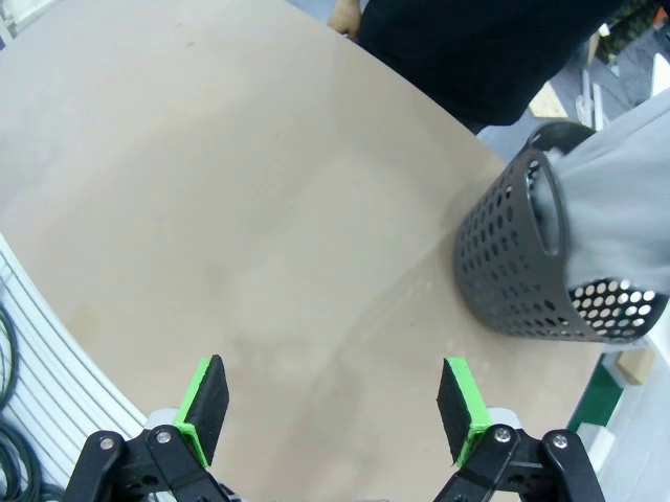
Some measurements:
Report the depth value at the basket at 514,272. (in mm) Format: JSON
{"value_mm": 346}
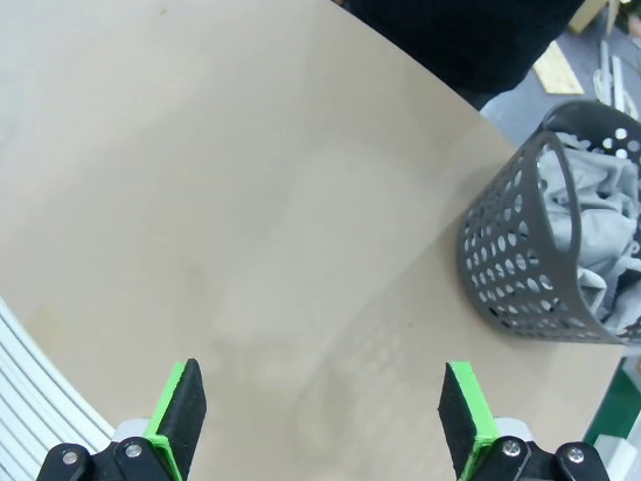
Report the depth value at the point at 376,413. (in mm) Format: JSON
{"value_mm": 428}
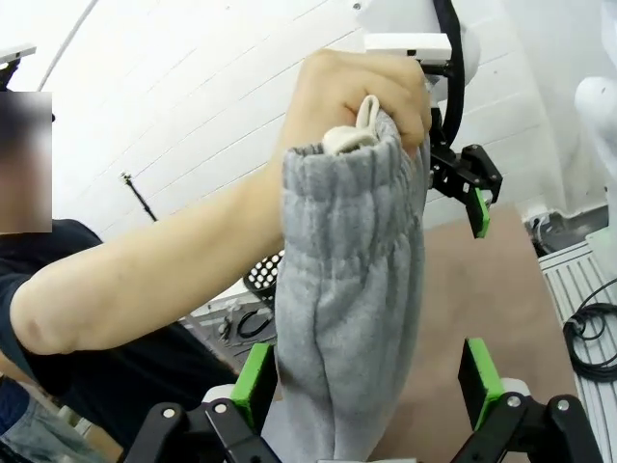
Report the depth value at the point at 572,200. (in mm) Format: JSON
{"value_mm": 1466}
